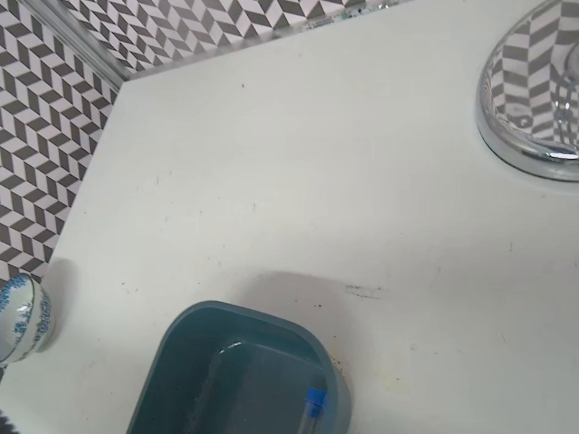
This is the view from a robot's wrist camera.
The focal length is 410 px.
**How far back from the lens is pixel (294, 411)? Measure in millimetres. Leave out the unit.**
317

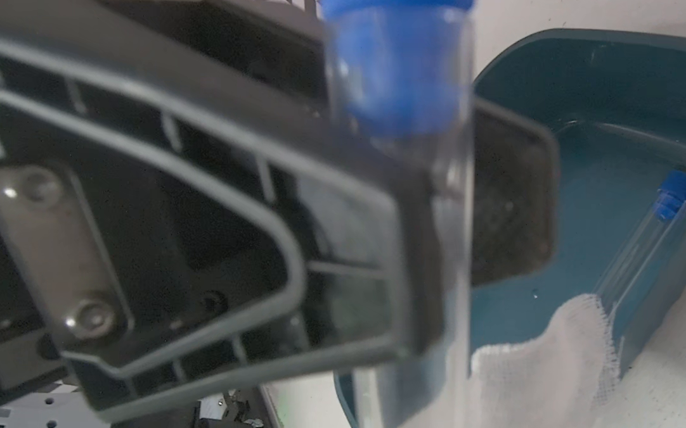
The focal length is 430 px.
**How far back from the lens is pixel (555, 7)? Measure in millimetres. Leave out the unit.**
341

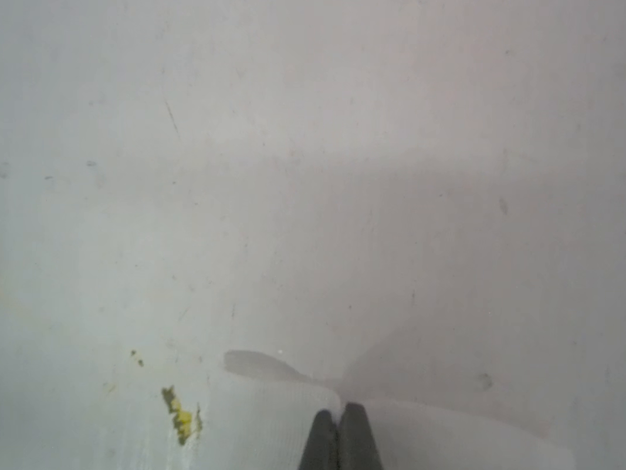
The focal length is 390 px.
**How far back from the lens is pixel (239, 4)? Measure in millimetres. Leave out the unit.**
107

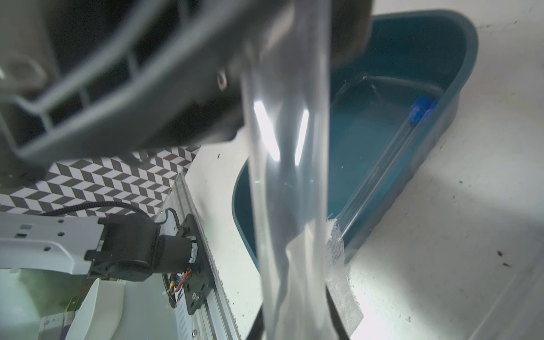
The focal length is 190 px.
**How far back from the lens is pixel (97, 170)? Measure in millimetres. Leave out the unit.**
458

